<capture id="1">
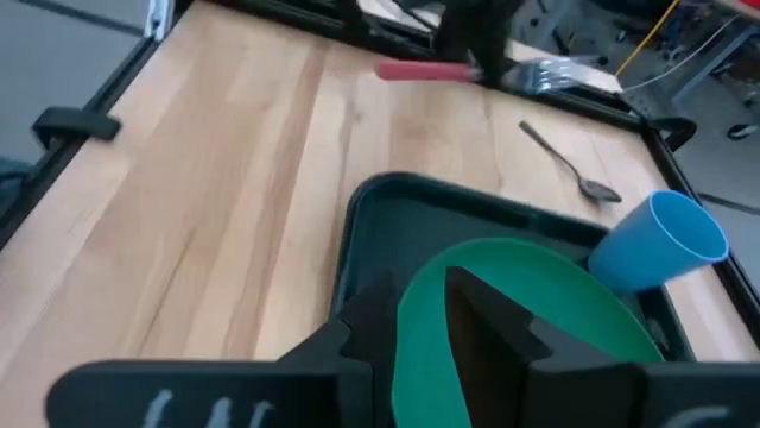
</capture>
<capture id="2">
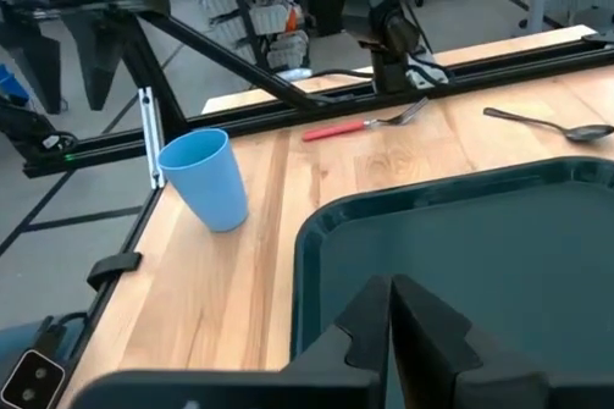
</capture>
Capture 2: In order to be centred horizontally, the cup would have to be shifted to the right.
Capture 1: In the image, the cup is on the right.
